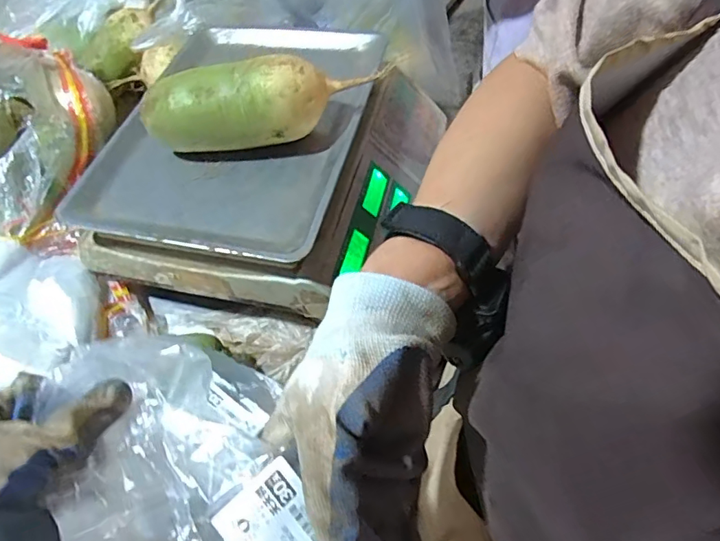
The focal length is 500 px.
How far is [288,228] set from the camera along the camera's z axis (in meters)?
0.437

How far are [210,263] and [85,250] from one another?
139mm

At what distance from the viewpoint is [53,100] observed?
580mm

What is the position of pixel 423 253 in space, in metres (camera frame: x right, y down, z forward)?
(0.035, -0.009, 0.282)

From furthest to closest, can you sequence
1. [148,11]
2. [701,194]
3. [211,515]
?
[148,11], [211,515], [701,194]

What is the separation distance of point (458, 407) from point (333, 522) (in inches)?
5.53

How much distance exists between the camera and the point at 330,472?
0.698 feet

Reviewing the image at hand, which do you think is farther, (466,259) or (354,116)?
(354,116)

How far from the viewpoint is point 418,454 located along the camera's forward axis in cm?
24.6

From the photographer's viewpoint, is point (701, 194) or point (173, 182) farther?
point (173, 182)

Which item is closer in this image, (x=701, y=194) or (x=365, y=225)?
(x=701, y=194)

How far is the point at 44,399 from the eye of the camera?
240 millimetres

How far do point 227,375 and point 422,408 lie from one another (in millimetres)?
207

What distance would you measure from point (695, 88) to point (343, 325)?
0.568 feet

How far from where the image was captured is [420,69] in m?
0.683

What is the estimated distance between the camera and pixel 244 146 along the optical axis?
48.4 cm

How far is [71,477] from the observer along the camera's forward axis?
0.755 feet

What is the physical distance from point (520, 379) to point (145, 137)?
452 mm

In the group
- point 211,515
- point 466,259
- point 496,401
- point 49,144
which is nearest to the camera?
point 211,515

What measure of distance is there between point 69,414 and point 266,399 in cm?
17.4

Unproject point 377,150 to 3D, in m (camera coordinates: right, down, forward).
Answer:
(0.018, -0.128, 0.542)

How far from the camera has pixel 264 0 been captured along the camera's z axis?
749 mm

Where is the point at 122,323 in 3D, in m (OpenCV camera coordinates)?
(-0.242, 0.054, 0.499)
